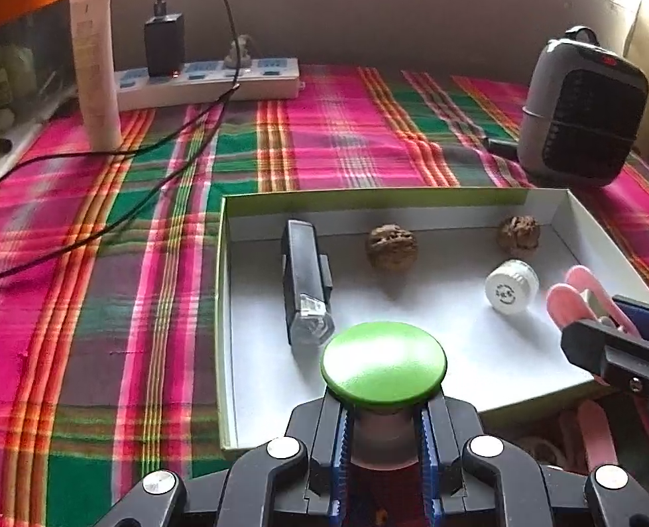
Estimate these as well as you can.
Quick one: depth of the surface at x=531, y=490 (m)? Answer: 0.059 metres
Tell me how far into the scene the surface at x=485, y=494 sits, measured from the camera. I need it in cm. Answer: 6.5 centimetres
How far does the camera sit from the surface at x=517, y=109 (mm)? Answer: 471 millimetres
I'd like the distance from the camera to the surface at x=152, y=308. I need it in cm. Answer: 21.3 centimetres
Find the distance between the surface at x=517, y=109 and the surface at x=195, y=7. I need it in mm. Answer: 477 millimetres
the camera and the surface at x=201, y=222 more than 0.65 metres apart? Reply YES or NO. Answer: NO
